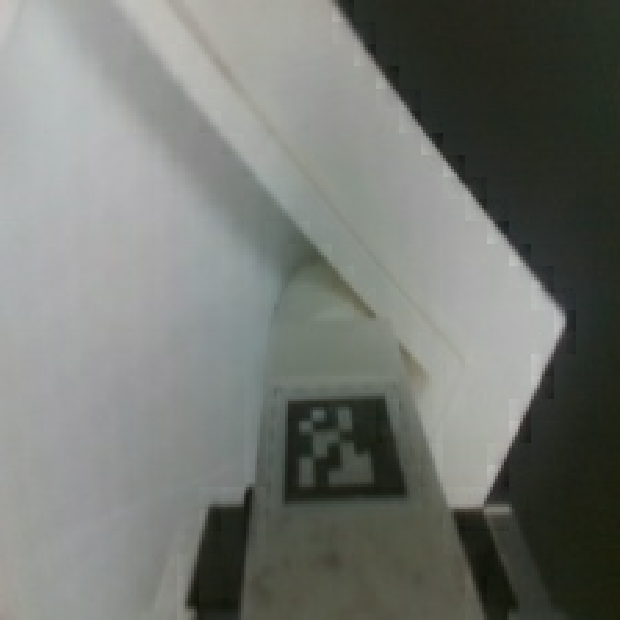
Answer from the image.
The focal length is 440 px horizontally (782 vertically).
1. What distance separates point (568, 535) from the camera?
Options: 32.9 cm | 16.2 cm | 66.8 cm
16.2 cm
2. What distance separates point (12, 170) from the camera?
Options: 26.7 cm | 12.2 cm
12.2 cm
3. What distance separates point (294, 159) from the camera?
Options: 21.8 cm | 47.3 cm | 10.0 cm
10.0 cm
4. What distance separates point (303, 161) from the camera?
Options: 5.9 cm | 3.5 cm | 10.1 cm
10.1 cm
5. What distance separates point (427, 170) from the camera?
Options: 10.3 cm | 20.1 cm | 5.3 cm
10.3 cm
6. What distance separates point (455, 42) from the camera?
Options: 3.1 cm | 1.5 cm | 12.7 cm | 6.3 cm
12.7 cm
